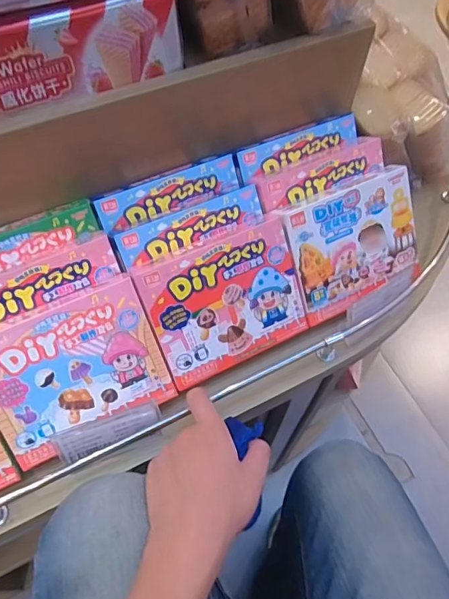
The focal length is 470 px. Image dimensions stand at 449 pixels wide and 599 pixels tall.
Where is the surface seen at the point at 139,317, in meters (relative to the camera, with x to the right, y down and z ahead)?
(-0.077, 0.016, 0.431)

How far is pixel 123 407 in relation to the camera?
17.45 inches

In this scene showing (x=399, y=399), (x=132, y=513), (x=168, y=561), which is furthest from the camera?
(x=399, y=399)

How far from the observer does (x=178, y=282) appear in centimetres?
43.4

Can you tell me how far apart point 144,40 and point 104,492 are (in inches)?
14.78

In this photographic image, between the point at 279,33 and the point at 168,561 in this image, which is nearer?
the point at 168,561

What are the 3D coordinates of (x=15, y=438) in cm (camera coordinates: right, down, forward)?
(-18.3, 12.2, 41.6)

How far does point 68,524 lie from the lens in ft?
1.193

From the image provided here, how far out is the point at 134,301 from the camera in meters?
0.426

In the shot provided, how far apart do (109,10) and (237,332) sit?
0.975ft

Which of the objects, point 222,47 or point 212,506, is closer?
point 212,506

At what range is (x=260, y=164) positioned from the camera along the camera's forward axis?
51.2cm

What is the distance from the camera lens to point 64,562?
34.8cm

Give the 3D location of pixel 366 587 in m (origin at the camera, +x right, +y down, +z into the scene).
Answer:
(0.132, 0.268, 0.442)

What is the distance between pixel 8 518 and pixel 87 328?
193 mm

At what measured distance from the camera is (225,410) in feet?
1.586

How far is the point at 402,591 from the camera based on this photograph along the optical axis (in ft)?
1.411

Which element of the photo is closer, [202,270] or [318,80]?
[202,270]

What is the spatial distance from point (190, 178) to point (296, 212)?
0.375ft

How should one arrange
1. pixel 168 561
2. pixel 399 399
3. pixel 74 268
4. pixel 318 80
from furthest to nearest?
pixel 399 399 → pixel 318 80 → pixel 74 268 → pixel 168 561

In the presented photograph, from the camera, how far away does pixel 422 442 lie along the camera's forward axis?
1.068 meters

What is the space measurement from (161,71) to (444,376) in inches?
40.71

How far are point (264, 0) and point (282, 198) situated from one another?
0.588 feet
